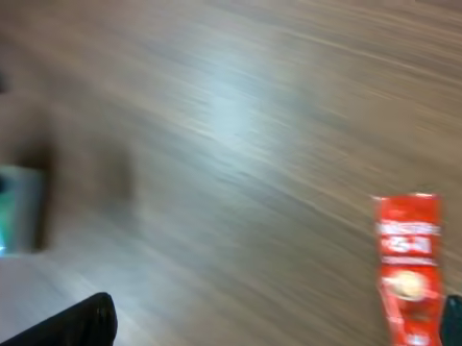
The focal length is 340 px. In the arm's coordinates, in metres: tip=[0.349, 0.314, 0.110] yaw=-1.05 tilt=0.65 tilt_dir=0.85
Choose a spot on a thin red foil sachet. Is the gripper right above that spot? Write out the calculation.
Thin red foil sachet: pixel (408, 280)
Spot straight below the gripper: (325, 277)
Error right in the image ≈ 0.048 m
Error up in the image ≈ -0.001 m
Image right, in the arm's axes = (cos(yaw), sin(yaw)) = (cos(-1.05), sin(-1.05)) = (0.498, -0.867)
Image up, in the arm's axes = (-sin(yaw), cos(yaw)) = (0.867, 0.498)
Move = error right × image right + error up × image up = 0.048 × (0.498, -0.867) + (-0.001) × (0.867, 0.498) = (0.023, -0.042) m
Target = tip + move = (0.349, 0.314) + (0.023, -0.042) = (0.372, 0.272) m
Length of the move = √(0.023² + (-0.042)²) = 0.048 m
Lined up (within 0.02 m)? 0.048 ≥ 0.02, so no
